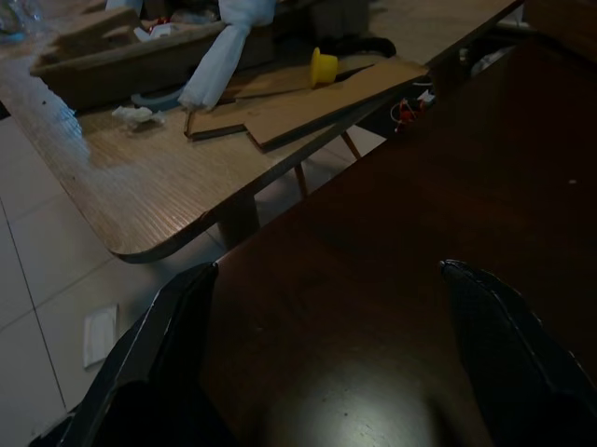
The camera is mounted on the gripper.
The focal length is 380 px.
Q1. Camera distance of the dark desk located at column 447, row 233, in inches?
A1. 8.0 inches.

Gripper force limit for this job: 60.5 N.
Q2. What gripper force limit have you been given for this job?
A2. The gripper force limit is 60.5 N.

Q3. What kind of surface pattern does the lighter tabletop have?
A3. Woodgrain

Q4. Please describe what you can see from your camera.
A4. A dark, glossy surface fills much of the dim view, with two black gripper fingers reaching in from the bottom. Beyond it is a lighter table holding an open box, cardboard pieces, a plastic bag and a small yellow item. Pale floor tiles show at the left, with a flat white item lying on them.

Q5. What's the range from the camera to point column 313, row 317, in inches?
A5. 7.1 inches.

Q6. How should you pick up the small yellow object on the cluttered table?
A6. Gently, with a light grip.

